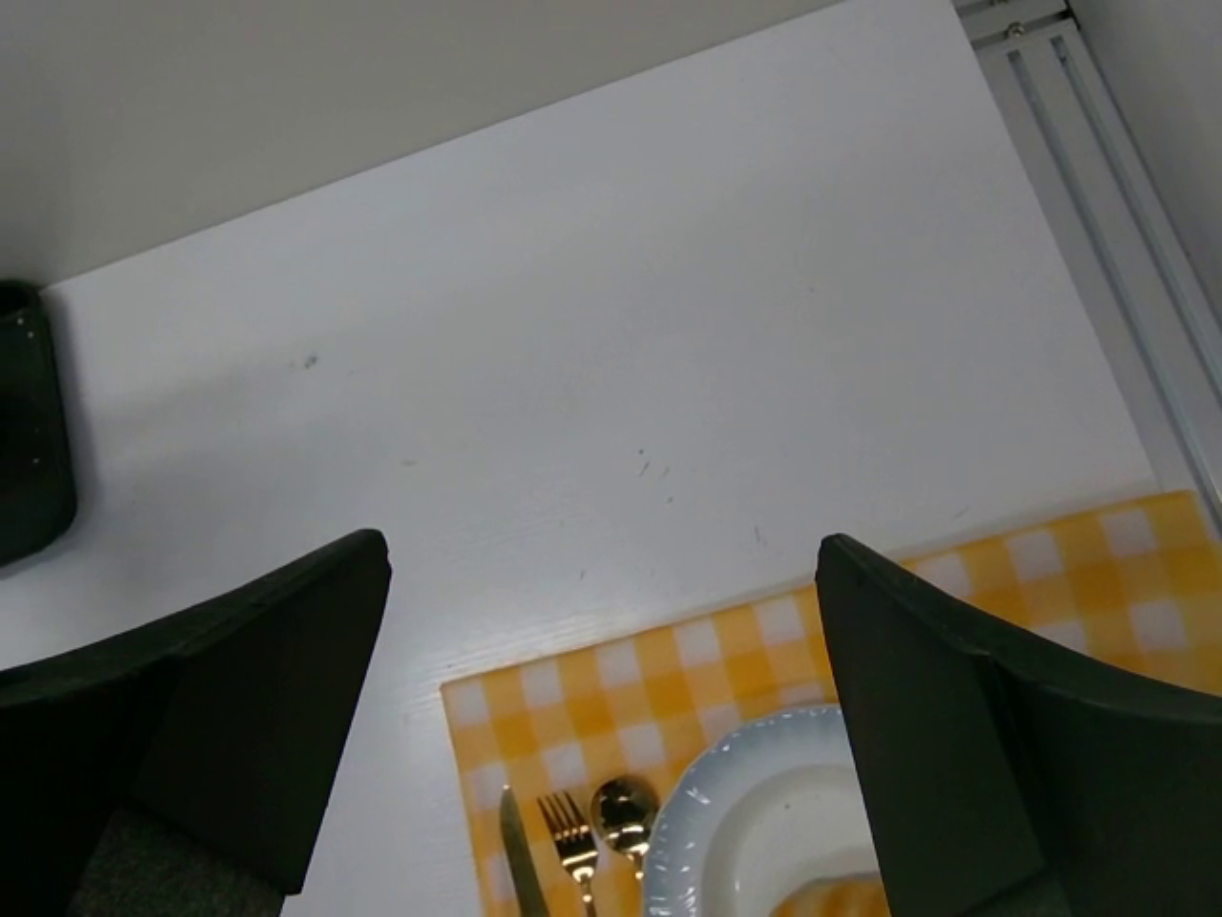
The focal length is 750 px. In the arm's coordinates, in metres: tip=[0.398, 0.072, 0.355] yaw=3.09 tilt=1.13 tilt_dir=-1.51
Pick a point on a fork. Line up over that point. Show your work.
Fork: at (566, 822)
Where the gripper would land: (742, 611)
Offset right in the image: about -0.111 m
Offset up in the image: about -0.125 m
Image right, in the arm's axes = (cos(yaw), sin(yaw)) = (cos(3.09), sin(3.09)) = (-0.999, 0.052)
Image up, in the arm's axes = (-sin(yaw), cos(yaw)) = (-0.052, -0.999)
Move = offset right * image right + offset up * image up = -0.111 * (-0.999, 0.052) + (-0.125) * (-0.052, -0.999) = (0.117, 0.119) m
Goal = tip + move = (0.398, 0.072) + (0.117, 0.119) = (0.515, 0.191) m
Distance to move = sqrt(0.117^2 + 0.119^2) = 0.167 m
Lined up already (within 0.02 m)? 0.167 >= 0.02, so no
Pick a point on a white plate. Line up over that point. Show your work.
White plate: at (760, 820)
Where the gripper would land: (742, 611)
Offset right in the image: about 0.006 m
Offset up in the image: about -0.117 m
Image right, in the arm's axes = (cos(yaw), sin(yaw)) = (cos(3.09), sin(3.09)) = (-0.999, 0.052)
Image up, in the arm's axes = (-sin(yaw), cos(yaw)) = (-0.052, -0.999)
Move = offset right * image right + offset up * image up = 0.006 * (-0.999, 0.052) + (-0.117) * (-0.052, -0.999) = (0.000, 0.117) m
Goal = tip + move = (0.398, 0.072) + (0.000, 0.117) = (0.398, 0.189) m
Distance to move = sqrt(0.000^2 + 0.117^2) = 0.117 m
Lined up already (within 0.02 m)? 0.117 >= 0.02, so no
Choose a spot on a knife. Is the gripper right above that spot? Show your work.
Knife: at (524, 877)
Where the gripper would land: (742, 611)
Offset right in the image: about -0.137 m
Offset up in the image: about -0.158 m
Image right, in the arm's axes = (cos(yaw), sin(yaw)) = (cos(3.09), sin(3.09)) = (-0.999, 0.052)
Image up, in the arm's axes = (-sin(yaw), cos(yaw)) = (-0.052, -0.999)
Move = offset right * image right + offset up * image up = -0.137 * (-0.999, 0.052) + (-0.158) * (-0.052, -0.999) = (0.145, 0.151) m
Goal = tip + move = (0.398, 0.072) + (0.145, 0.151) = (0.543, 0.223) m
Distance to move = sqrt(0.145^2 + 0.151^2) = 0.209 m
Lined up (within 0.02 m)? 0.209 >= 0.02, so no
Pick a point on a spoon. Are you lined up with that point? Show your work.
Spoon: at (625, 801)
Where the gripper would land: (742, 611)
Offset right in the image: about -0.071 m
Offset up in the image: about -0.109 m
Image right, in the arm's axes = (cos(yaw), sin(yaw)) = (cos(3.09), sin(3.09)) = (-0.999, 0.052)
Image up, in the arm's axes = (-sin(yaw), cos(yaw)) = (-0.052, -0.999)
Move = offset right * image right + offset up * image up = -0.071 * (-0.999, 0.052) + (-0.109) * (-0.052, -0.999) = (0.077, 0.105) m
Goal = tip + move = (0.398, 0.072) + (0.077, 0.105) = (0.475, 0.177) m
Distance to move = sqrt(0.077^2 + 0.105^2) = 0.130 m
Lined up (within 0.02 m)? 0.130 >= 0.02, so no
